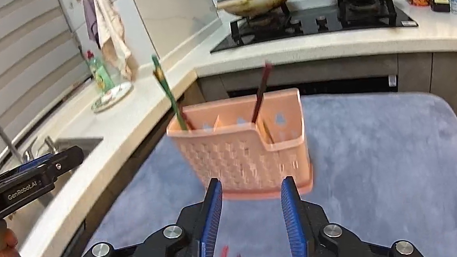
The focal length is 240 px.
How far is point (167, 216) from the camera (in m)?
0.391
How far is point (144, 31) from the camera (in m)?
0.794
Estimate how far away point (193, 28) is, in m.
1.064
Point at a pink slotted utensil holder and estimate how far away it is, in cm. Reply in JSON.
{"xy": [246, 155], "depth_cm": 32.0}
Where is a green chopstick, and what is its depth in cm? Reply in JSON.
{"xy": [168, 94], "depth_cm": 35.4}
